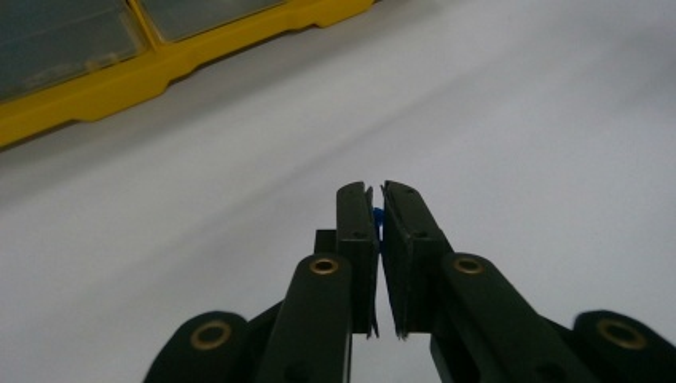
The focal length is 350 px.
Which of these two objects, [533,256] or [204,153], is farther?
[204,153]

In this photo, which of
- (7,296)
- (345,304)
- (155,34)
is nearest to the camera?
(345,304)

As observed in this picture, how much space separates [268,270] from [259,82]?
0.481 feet

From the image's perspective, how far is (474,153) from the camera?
8.80 inches

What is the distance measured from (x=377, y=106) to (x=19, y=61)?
0.712 feet

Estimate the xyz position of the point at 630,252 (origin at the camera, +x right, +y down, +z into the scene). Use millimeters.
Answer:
(159, 34, 188)

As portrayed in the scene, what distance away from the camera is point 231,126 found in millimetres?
233

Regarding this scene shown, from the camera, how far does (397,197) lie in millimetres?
99

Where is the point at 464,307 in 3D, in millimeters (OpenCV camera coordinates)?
(22, 21, 62)

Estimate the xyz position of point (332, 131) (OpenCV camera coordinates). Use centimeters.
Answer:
(-0.4, -4.0, 23.2)

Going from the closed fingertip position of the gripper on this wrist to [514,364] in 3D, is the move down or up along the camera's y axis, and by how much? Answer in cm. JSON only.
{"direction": "down", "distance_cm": 1.7}

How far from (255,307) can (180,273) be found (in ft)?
0.145

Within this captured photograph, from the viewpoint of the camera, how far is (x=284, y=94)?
250 millimetres

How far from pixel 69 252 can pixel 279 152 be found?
12.7cm

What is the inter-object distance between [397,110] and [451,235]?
0.323 ft

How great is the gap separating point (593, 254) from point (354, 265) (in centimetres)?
17.4

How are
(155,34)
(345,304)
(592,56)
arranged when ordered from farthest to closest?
(592,56), (155,34), (345,304)

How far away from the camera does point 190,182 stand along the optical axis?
8.22 inches

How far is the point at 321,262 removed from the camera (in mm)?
74

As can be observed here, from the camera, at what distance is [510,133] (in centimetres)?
23.4

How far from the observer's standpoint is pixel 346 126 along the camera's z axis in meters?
0.235

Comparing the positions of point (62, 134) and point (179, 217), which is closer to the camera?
point (179, 217)

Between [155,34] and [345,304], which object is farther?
[155,34]

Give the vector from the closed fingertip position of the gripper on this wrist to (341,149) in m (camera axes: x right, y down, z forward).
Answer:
(-0.008, -0.035, 0.111)

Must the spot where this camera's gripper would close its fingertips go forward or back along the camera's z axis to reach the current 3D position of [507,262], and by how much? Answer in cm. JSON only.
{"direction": "forward", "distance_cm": 7.1}

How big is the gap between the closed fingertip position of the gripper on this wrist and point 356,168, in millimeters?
105

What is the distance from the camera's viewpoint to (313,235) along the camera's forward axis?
0.191 metres
